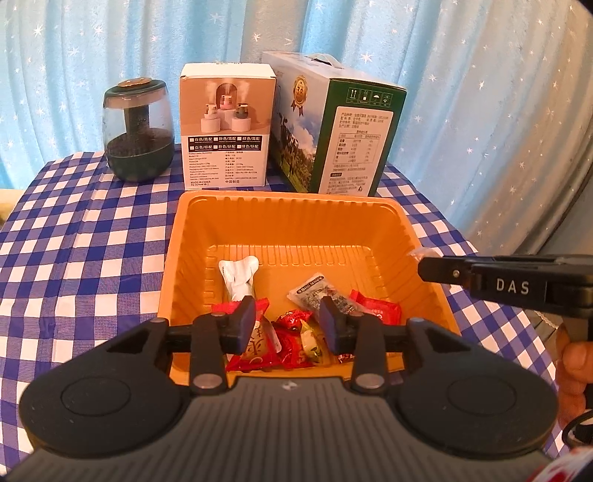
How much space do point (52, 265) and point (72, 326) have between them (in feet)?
0.346

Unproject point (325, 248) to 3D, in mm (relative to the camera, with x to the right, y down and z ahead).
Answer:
(48, 19, 360)

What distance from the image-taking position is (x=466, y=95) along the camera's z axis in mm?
587

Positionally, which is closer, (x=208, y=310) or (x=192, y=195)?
(x=208, y=310)

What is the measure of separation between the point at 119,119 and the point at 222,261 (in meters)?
0.292

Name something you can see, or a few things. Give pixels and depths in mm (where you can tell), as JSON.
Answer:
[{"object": "white carton", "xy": [226, 125], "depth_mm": 369}, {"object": "green-and-white carton", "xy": [333, 125], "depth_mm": 325}, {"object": "blue starred curtain", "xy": [482, 111], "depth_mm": 601}, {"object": "dark glass humidifier", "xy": [139, 136]}, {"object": "orange plastic tray", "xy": [289, 227], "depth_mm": 338}, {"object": "white packet", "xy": [237, 278], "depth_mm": 277}]

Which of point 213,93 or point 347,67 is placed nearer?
point 213,93

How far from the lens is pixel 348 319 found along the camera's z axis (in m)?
0.099

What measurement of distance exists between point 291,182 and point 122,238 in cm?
26.7

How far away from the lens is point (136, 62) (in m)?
0.505

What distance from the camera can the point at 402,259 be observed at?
0.312 metres

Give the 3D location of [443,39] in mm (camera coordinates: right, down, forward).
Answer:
(399, -504, 496)

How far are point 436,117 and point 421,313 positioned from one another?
2.042 feet

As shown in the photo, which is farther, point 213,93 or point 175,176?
point 175,176

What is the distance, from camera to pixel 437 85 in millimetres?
584

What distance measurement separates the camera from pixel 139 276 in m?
0.289

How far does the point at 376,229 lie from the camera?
357 mm

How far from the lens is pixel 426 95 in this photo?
61.4 centimetres
